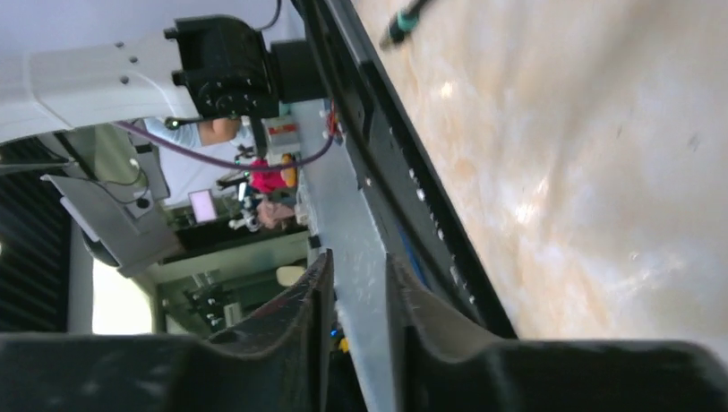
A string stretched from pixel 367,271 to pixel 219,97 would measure 26.6cm.
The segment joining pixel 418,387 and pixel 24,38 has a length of 76.2cm.
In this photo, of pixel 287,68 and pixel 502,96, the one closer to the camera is pixel 502,96.
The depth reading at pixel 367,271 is 48.9cm.
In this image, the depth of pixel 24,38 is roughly 56.7cm.
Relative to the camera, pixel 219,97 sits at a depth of 34.5cm.
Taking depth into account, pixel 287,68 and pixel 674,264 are 34.5cm apart.
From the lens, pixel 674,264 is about 11.6cm away.
